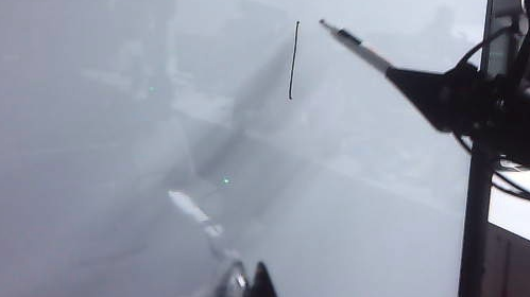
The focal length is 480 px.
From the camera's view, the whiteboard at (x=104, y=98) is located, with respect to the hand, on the left.
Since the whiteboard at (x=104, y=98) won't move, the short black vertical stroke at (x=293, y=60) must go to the left in the image to meet it.
